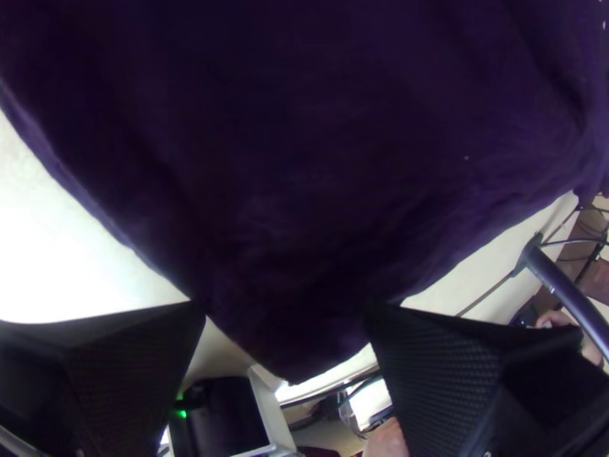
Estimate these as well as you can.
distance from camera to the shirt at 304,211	4.1 inches
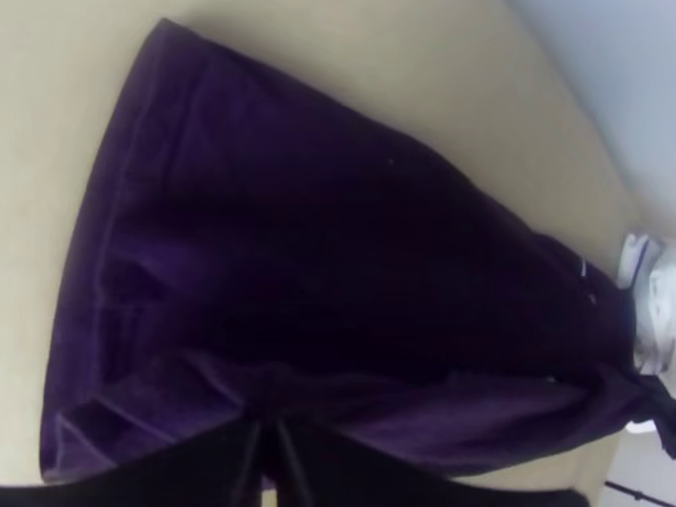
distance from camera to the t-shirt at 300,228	9.1 inches
